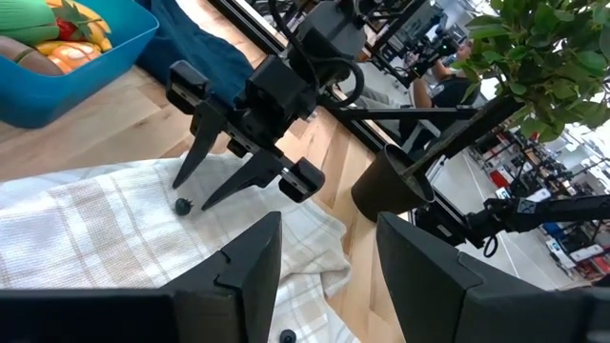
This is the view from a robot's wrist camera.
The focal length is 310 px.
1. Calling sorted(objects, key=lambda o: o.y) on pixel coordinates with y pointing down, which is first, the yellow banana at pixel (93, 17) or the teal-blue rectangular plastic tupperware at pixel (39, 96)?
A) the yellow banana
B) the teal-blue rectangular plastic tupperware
A
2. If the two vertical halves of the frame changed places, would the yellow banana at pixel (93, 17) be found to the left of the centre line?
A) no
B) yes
A
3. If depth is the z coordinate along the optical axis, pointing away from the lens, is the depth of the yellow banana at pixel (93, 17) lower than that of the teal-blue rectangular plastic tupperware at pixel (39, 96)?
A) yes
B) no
B
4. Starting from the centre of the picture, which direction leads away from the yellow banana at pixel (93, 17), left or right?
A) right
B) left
A
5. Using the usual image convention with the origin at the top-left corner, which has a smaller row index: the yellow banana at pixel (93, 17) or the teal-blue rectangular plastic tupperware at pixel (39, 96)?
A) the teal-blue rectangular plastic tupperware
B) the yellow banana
B
